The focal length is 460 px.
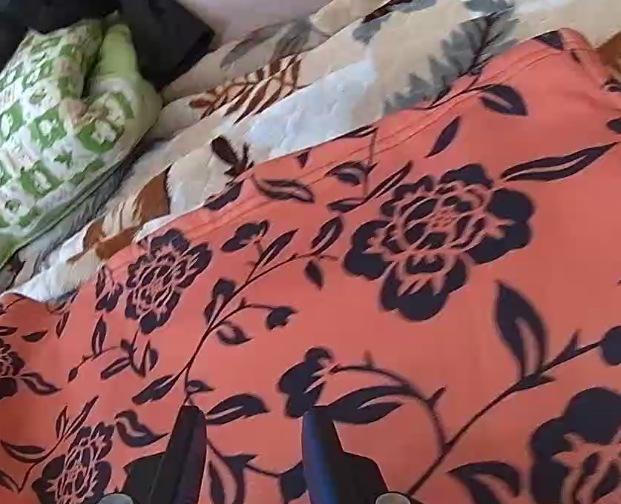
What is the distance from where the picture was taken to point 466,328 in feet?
0.459

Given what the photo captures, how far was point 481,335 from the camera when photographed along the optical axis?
136mm

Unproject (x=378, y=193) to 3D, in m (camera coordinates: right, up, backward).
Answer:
(0.033, 0.028, -0.217)

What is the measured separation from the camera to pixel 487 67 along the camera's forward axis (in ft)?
0.705

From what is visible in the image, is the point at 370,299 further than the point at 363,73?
No

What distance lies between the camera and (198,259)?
10.29 inches

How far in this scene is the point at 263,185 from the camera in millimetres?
260

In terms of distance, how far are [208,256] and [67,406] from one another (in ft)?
0.439

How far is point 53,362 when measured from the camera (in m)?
0.289

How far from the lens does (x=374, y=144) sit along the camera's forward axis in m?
0.238

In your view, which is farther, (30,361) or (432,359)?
(30,361)

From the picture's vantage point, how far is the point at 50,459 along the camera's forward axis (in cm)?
21.9

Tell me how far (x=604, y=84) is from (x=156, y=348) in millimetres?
264

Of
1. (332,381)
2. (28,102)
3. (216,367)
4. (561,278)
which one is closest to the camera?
(561,278)

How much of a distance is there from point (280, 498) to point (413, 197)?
0.135 meters

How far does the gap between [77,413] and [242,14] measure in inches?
15.70

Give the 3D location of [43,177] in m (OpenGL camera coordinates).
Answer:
(-0.275, 0.085, -0.415)

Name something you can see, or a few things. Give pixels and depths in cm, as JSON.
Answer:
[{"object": "orange floral garment", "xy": [428, 293], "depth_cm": 15.7}]
